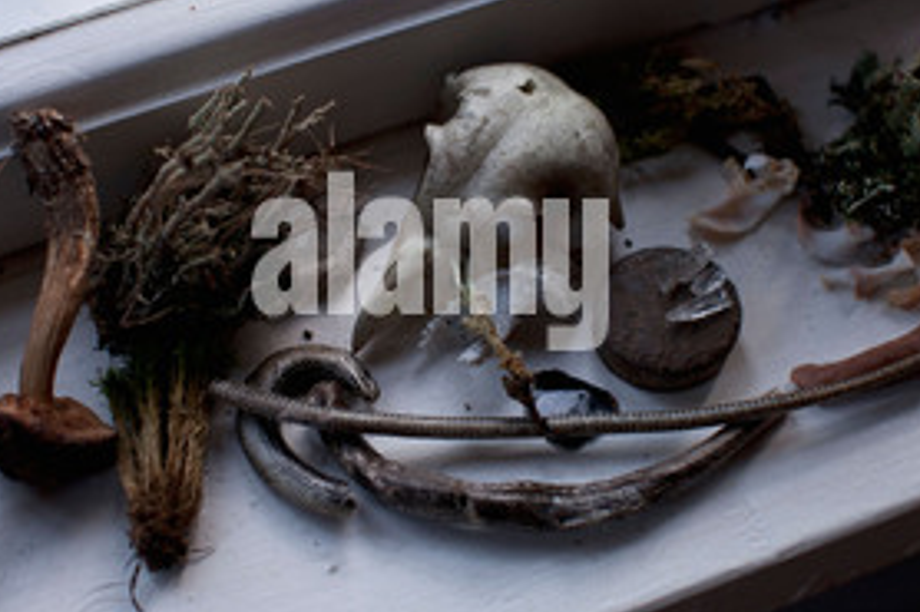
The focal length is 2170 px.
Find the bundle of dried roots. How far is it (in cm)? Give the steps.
Location: (190, 296)
Edges: (140, 560), (243, 84)
Size in pixels = sqrt((243 - 140)**2 + (560 - 84)**2) = 487 px
Physical size ~ 10.5 cm
Distance = focal length * physical size / size in pixels = 2170 * 10.5 / 487 = 46.8 cm
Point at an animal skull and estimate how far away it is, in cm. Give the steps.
Location: (514, 150)
Edges: (355, 325), (597, 107)
Size in pixels = sqrt((597 - 355)**2 + (325 - 107)**2) = 326 px
Physical size ~ 7.1 cm
Distance = focal length * physical size / size in pixels = 2170 * 7.1 / 326 = 47.3 cm
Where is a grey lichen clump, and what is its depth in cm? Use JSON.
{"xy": [915, 137], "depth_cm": 48.2}
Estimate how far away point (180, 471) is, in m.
0.460
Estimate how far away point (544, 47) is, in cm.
51.3
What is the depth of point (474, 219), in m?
0.476
